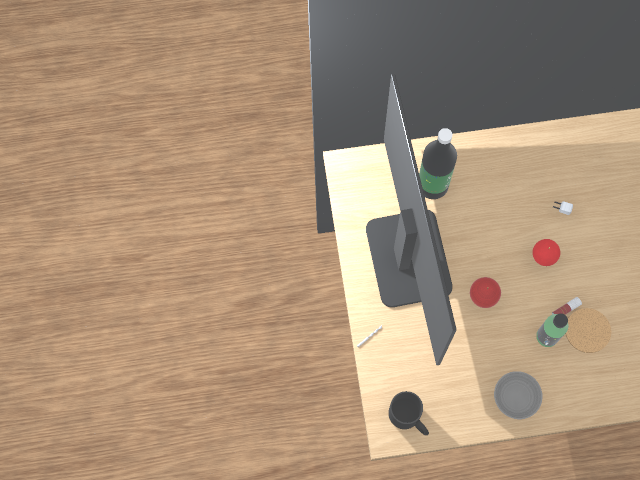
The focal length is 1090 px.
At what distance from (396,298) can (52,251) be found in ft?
4.86

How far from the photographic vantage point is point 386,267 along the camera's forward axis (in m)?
2.55

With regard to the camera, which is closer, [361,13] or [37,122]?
[361,13]

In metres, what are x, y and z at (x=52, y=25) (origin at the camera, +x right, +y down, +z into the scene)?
(-0.938, -0.752, 3.817)

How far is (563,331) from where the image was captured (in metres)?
2.38

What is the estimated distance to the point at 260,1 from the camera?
151.11 inches

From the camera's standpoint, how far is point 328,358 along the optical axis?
3.44m

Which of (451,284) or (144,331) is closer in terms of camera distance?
(451,284)

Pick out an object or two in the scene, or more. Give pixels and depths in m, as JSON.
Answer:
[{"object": "bottle", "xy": [438, 165], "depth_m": 2.420}, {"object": "bowl", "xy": [518, 395], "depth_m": 2.458}]

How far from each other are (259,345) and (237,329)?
8.8 cm

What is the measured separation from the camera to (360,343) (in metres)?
2.50

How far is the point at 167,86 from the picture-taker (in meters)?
3.74

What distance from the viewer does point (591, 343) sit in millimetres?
2493

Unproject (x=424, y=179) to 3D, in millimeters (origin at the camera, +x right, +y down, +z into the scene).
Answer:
(242, -140, 2520)

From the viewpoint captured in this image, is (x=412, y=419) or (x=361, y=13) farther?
(x=412, y=419)

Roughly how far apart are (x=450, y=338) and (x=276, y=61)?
72.99 inches

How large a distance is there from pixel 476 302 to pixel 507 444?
3.348 feet

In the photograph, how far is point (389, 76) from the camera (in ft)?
8.32
